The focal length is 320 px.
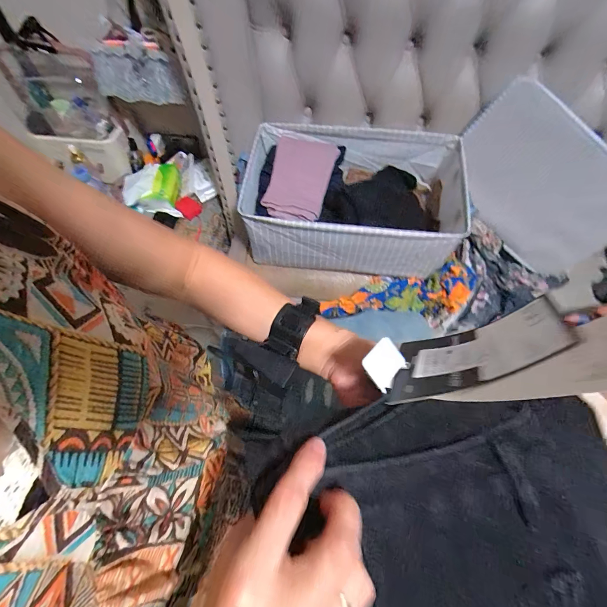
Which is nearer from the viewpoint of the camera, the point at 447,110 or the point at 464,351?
the point at 464,351

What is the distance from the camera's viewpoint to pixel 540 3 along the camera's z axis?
61.8 centimetres

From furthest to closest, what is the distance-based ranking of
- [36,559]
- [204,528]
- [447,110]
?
[447,110], [204,528], [36,559]

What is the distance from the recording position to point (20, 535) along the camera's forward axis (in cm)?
15.0

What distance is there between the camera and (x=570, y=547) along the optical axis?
0.653ft

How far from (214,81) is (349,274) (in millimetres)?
495

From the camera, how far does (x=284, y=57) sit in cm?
68.5

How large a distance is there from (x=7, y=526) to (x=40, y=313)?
10.2 cm

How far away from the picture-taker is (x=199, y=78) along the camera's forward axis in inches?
24.07

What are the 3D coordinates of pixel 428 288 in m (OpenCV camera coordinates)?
(0.292, -0.035, 0.743)

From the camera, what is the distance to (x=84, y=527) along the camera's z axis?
180mm

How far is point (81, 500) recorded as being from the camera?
17.6 centimetres

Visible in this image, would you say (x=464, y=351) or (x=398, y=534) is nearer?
(x=398, y=534)

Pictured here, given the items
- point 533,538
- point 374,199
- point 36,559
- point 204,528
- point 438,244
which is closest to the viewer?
point 36,559

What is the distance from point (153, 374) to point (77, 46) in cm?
87.3

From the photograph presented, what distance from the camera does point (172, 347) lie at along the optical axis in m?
0.280

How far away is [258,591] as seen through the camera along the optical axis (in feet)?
0.460

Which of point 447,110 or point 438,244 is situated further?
point 447,110

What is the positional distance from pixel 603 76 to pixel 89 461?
1125 millimetres

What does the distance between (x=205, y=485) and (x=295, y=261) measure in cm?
53.6

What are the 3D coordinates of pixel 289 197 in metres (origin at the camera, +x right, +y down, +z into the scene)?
(-0.031, -0.241, 0.721)

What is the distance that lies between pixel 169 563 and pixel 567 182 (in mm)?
1004

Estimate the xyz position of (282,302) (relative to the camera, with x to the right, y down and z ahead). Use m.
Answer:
(-0.022, -0.001, 0.332)
